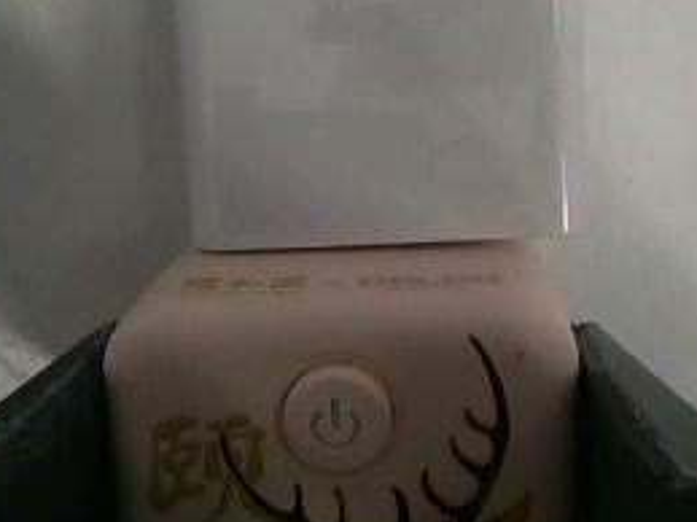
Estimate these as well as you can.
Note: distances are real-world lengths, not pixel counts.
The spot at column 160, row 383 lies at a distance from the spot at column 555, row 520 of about 4.6 cm.
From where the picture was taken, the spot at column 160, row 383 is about 11.6 cm away.
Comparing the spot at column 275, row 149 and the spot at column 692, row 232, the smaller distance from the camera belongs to the spot at column 275, row 149.
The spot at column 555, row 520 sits 11.7 cm from the camera.
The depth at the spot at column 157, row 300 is 12.1 cm.
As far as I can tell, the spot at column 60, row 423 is 11.6 cm from the camera.
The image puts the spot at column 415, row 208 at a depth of 13.6 cm.
